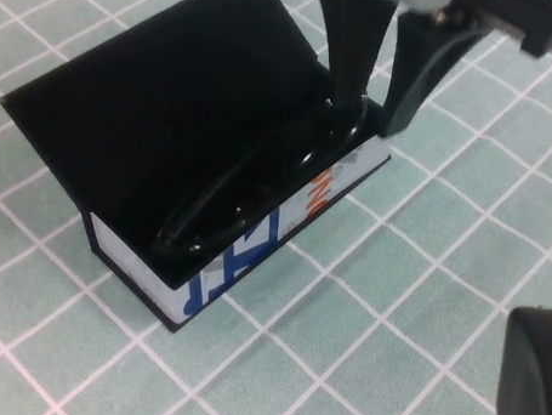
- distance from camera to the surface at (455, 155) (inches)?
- I'd say 17.3 in.
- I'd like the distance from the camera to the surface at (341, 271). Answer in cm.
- The camera is 38.7 cm from the surface at (341, 271).
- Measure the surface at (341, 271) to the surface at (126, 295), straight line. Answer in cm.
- Around 11.2 cm.
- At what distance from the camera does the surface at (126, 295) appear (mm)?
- It's about 373 mm away.
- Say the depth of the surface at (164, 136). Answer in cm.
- Roughly 34.7 cm.
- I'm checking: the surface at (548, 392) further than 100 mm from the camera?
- No
